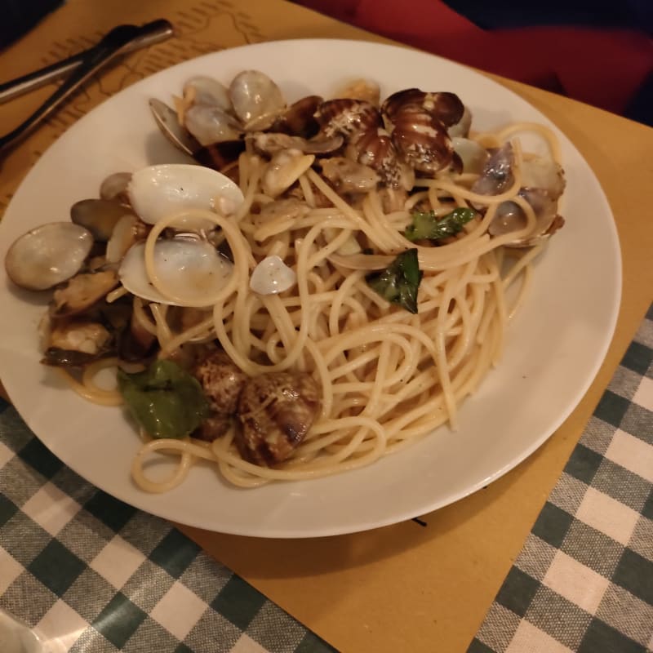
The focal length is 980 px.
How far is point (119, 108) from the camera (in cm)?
47.8
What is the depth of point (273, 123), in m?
0.449
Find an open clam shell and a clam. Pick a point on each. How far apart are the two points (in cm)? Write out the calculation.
Open clam shell: pixel (181, 193), depth ≈ 41.5 cm
Clam: pixel (176, 272), depth ≈ 40.2 cm
Offset across the image ≈ 3.4 cm
Depth offset = 41.5 − 40.2 = 1.3 cm
Distance = √(offset across the image² + depth offset²) = √(3.4² + 1.3²) = 3.6 cm
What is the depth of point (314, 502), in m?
0.363
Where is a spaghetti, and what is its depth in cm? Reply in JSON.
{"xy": [348, 317], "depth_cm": 42.4}
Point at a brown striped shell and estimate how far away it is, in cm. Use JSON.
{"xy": [275, 415], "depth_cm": 37.1}
